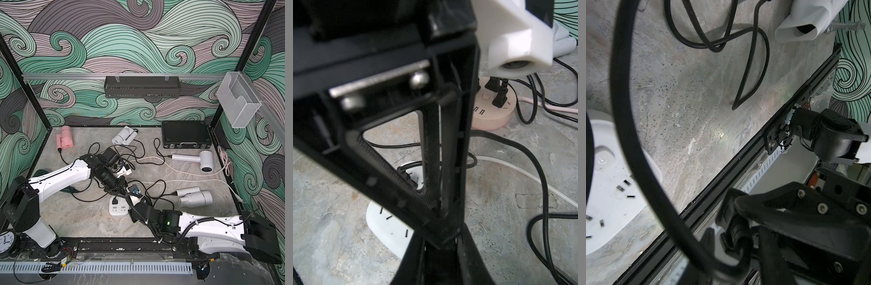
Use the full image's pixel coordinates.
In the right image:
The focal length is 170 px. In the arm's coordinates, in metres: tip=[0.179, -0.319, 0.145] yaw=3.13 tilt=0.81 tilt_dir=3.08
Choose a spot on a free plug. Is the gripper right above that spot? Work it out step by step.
Free plug: pixel (732, 226)
Going straight down, the gripper lands at: (643, 144)
Gap right in the image ~ 0.002 m
Gap up in the image ~ -0.001 m
Image right, in the arm's axes = (cos(yaw), sin(yaw)) = (cos(3.13), sin(3.13)) = (-1.000, 0.012)
Image up, in the arm's axes = (-sin(yaw), cos(yaw)) = (-0.012, -1.000)
Move = gap right * image right + gap up * image up = 0.002 * (-1.000, 0.012) + (-0.001) * (-0.012, -1.000) = (-0.002, 0.001) m
New position = tip + move = (0.179, -0.319) + (-0.002, 0.001) = (0.177, -0.318) m
Distance to move = sqrt((-0.002)**2 + 0.001**2) = 0.002 m
Lined up (within 0.02 m)? 0.002 < 0.02, so yes
